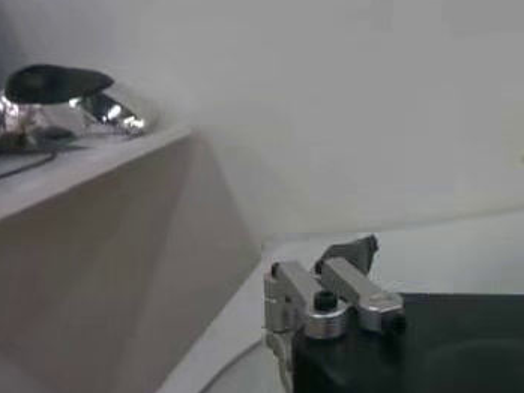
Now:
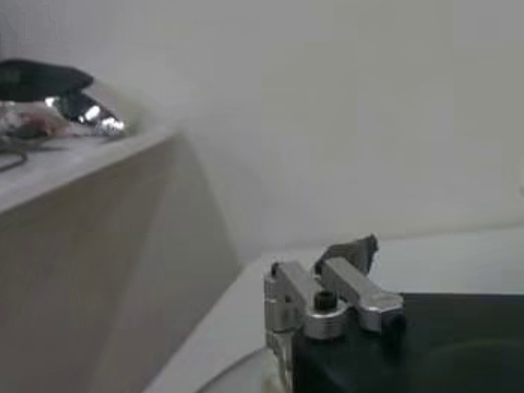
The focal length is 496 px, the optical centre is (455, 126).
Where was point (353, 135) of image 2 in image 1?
[363, 124]
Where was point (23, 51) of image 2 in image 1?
[46, 56]
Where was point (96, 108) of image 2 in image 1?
[118, 108]
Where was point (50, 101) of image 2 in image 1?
[73, 102]
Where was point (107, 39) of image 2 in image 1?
[123, 41]
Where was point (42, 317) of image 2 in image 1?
[73, 312]
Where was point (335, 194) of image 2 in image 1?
[348, 182]
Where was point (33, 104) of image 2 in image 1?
[58, 105]
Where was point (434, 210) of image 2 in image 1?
[445, 194]
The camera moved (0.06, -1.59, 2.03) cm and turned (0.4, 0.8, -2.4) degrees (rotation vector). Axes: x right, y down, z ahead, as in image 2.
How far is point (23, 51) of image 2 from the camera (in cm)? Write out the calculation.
Same point in image 1: (46, 56)
Lens distortion: too large to triangulate
Estimated depth ≈ 66.6 cm
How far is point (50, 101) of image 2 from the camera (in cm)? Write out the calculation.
Same point in image 1: (73, 102)
Lens distortion: too large to triangulate
Estimated depth ≈ 59.0 cm
